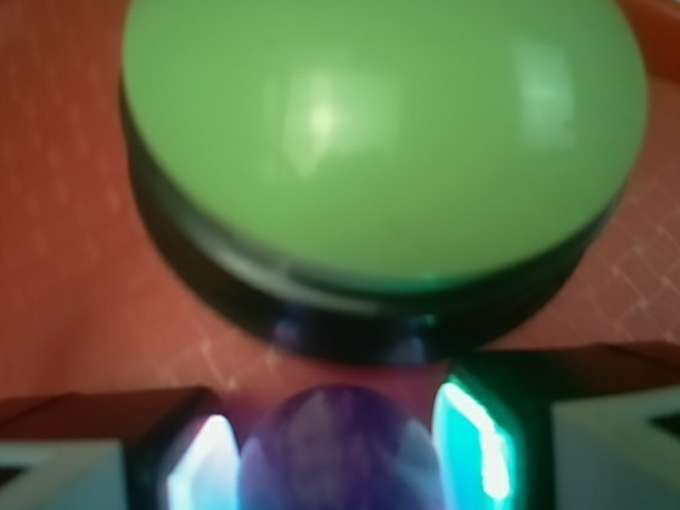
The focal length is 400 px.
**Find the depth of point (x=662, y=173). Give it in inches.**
About 3.6 in from the camera.

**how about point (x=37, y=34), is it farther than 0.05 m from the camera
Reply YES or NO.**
YES.

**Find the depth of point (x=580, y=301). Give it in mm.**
79 mm, roughly.

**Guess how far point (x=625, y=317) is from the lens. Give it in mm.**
78 mm from the camera.

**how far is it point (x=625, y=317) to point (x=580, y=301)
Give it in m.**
Looks like 0.010 m.

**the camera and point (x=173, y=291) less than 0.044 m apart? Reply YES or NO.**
NO.

